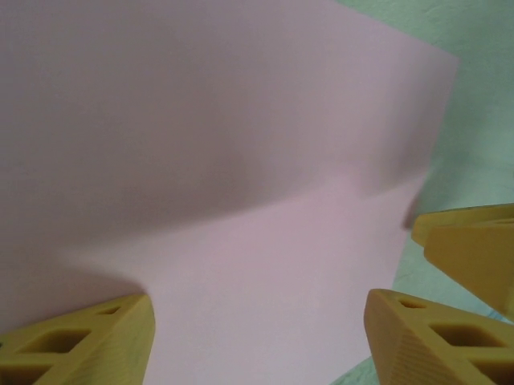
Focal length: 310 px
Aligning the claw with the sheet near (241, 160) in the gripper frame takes 0.5 centimetres to the left and 3.7 centimetres up.
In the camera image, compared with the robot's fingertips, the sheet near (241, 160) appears higher.
